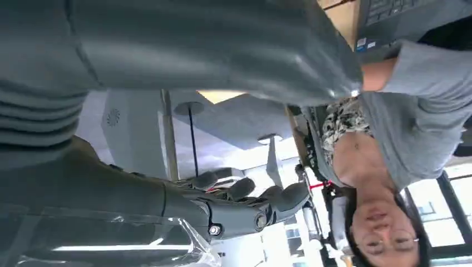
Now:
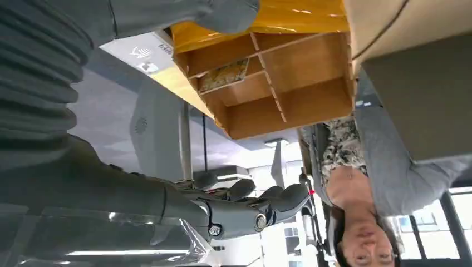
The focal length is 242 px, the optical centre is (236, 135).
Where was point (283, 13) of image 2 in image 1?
out of view
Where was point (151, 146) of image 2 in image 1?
[125, 139]
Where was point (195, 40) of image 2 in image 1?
out of view
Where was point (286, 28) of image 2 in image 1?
out of view
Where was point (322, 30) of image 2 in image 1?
out of view
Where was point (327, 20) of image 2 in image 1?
out of view
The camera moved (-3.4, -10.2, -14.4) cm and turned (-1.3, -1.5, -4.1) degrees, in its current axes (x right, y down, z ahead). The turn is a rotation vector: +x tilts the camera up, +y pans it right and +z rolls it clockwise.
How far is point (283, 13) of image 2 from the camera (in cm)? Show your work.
Same point in image 1: out of view, so can't triangulate
Estimated depth ≈ 25.3 cm
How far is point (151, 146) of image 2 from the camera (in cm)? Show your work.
Same point in image 1: (125, 139)
Lens distortion: small
With the camera's turn undone = (125, 139) rotated by (1.3, 1.5, 4.1) degrees = (133, 126)
Shift in y = 126 - 146 = -20 px
Pixels from centre = 126 - 135 = -9 px
Depth = (focal length × move down - pixels from centre × move ahead) / shift = (242 × (-10.2) - (-9) × (-14.4)) / (-20) = (-2468.4 - 129.6) / (-20) = -2598 / (-20) = 129.9 cm
